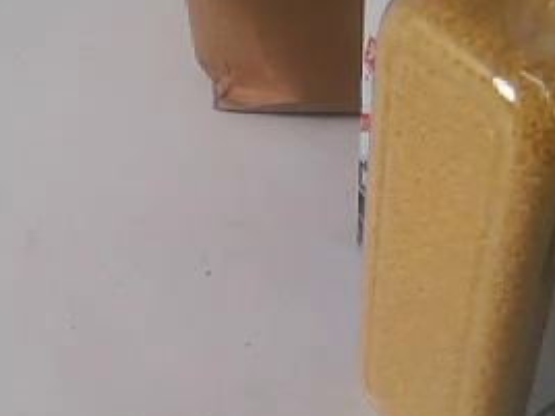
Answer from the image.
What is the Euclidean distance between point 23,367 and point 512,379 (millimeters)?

Roughly 130 mm in a straight line.

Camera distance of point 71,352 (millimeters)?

Roughly 273 mm.

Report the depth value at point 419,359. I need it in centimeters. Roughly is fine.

It's 22 cm away.

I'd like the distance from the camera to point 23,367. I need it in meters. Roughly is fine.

Roughly 0.27 m.

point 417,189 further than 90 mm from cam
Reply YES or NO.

YES

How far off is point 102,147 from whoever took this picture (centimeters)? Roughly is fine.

It's roughly 35 cm from the lens.

